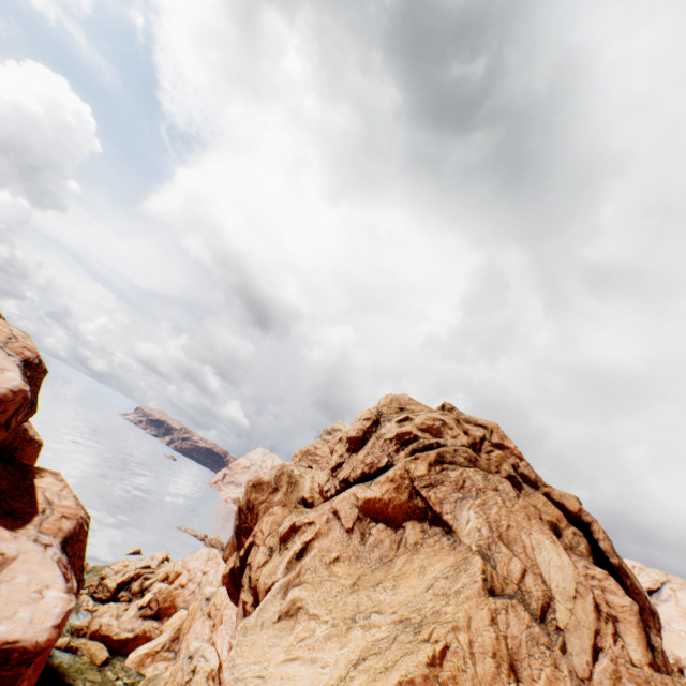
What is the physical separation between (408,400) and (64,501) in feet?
101

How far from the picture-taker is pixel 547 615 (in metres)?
19.9

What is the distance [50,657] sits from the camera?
31141 millimetres

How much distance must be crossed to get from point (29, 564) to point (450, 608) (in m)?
25.3

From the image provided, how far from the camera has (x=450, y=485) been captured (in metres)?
25.0

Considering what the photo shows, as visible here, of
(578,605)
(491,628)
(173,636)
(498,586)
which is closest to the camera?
(491,628)

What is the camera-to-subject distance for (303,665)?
16203 mm

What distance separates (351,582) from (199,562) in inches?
1575

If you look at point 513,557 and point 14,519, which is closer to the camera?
point 513,557

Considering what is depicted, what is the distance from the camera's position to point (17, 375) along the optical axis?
26.4 metres

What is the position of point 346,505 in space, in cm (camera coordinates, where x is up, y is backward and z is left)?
(-1146, -2420, -26)

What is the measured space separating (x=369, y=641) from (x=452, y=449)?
14.7 m

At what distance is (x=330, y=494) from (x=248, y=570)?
26.1ft

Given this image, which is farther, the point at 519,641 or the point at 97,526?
the point at 97,526

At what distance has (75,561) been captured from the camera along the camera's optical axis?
25.5 m

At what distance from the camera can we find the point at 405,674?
15.3 metres

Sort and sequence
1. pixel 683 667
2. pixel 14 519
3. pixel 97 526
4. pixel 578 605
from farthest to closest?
1. pixel 683 667
2. pixel 97 526
3. pixel 14 519
4. pixel 578 605

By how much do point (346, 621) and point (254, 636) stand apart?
484 cm

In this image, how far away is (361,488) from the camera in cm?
2500

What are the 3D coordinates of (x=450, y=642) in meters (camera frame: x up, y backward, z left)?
(-14.62, -16.73, -5.26)

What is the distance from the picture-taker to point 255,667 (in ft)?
53.3

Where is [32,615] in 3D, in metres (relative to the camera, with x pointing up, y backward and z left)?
(-15.20, -19.11, 17.29)

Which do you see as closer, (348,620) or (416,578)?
(348,620)
